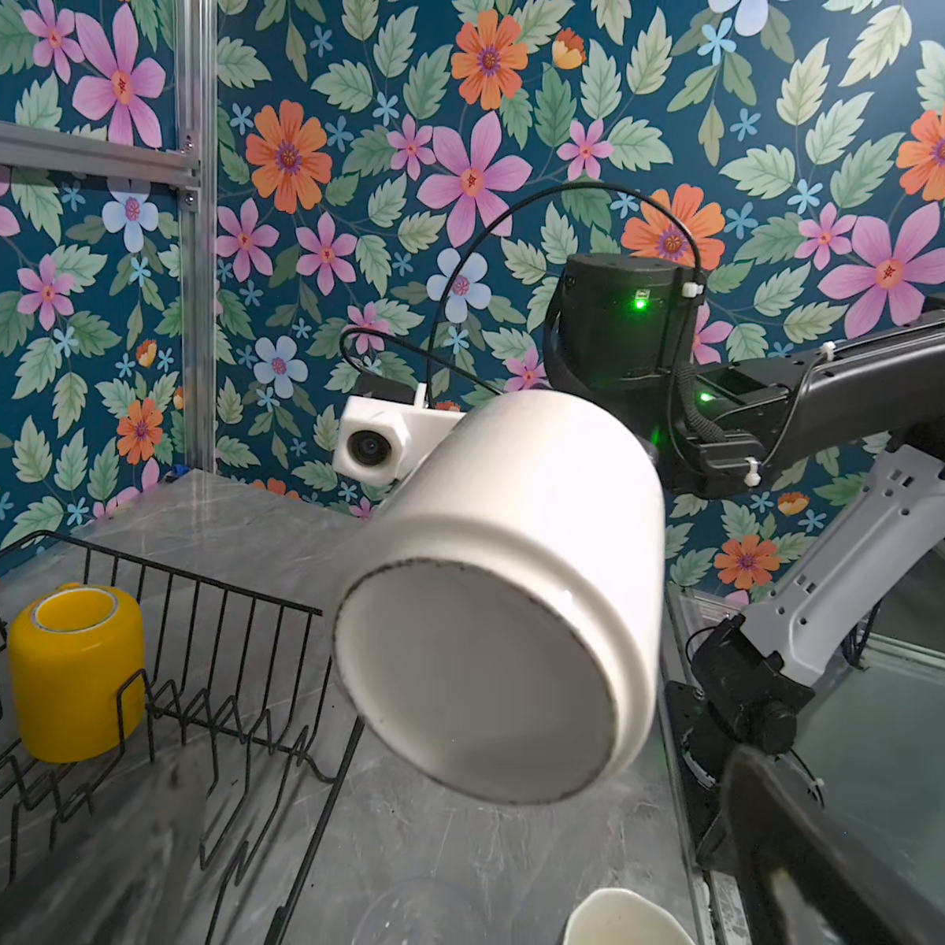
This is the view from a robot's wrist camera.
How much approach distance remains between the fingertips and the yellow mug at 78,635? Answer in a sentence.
The gripper's remaining advance to be level with the yellow mug at 78,635 is 22.4 cm.
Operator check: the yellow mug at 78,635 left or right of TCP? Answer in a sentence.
Horizontally, the yellow mug at 78,635 is offset from the gripper to the left.
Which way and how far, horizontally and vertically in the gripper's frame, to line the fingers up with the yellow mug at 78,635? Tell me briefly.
Move 26.4 cm to the left and 16.7 cm down.
